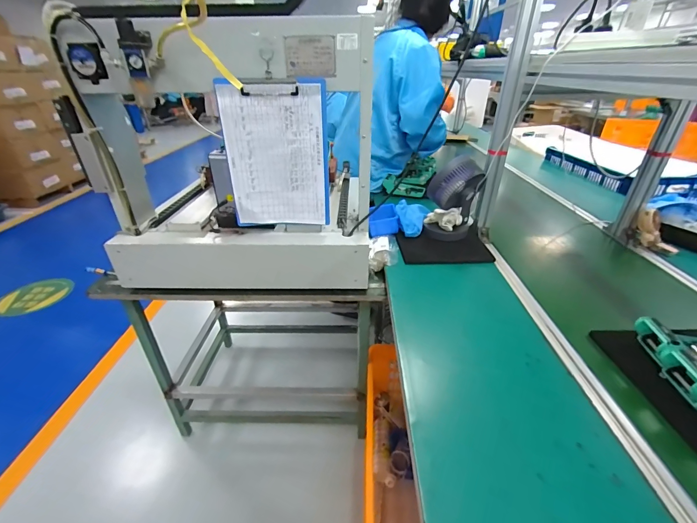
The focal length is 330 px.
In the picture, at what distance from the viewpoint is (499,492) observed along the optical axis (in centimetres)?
41.9

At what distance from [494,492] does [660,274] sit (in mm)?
844

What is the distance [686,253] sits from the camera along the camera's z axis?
3.159 ft

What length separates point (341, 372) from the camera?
150.5 cm

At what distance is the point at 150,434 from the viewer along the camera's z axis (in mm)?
1200

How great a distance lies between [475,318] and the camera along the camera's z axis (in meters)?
0.700

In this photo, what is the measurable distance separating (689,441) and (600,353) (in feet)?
0.566

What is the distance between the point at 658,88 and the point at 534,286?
30.19 inches

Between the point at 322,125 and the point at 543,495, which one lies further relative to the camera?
the point at 322,125

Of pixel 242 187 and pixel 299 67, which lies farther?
pixel 242 187

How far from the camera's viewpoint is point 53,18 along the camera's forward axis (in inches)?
25.42

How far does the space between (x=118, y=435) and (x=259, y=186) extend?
1.110 m

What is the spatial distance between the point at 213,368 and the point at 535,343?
1.309 metres

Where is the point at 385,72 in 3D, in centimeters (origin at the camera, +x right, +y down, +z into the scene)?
(13.5, -69.2, 119.3)

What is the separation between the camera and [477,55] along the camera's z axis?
1.212m

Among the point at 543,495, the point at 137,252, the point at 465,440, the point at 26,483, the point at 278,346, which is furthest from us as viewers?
the point at 278,346

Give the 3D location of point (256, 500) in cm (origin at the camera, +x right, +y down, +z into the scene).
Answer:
(-32.2, 83.8, 114.1)

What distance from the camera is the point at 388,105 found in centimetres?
122.5

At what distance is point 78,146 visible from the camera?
2.302 feet

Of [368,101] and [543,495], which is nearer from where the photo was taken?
[543,495]

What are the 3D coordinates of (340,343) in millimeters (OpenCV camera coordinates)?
(-40, 395, 1561)

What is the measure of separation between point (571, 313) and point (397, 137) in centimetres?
91.6

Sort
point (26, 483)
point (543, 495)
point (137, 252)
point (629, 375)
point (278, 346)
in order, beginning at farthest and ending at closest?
point (278, 346) → point (26, 483) → point (137, 252) → point (629, 375) → point (543, 495)
